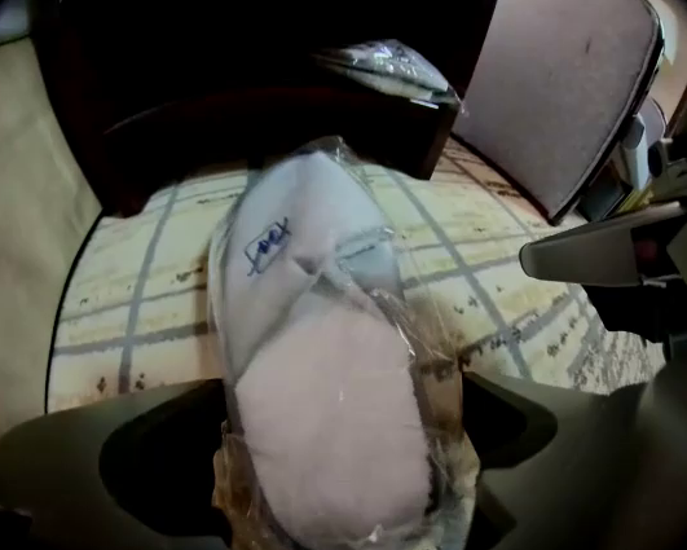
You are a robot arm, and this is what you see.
Report the depth difference of the point at (467, 153) with respect to the point at (214, 172).
Answer: 0.232 metres.
What is the Euclidean distance between the point at (467, 153) and the point at (490, 328)?
Answer: 0.588 metres.
What's the 3D distance the point at (228, 206) to the point at (214, 172)?
Answer: 0.108 metres.
Given 0.32 metres, is the point at (228, 206) nearer the camera than that?
Answer: Yes.
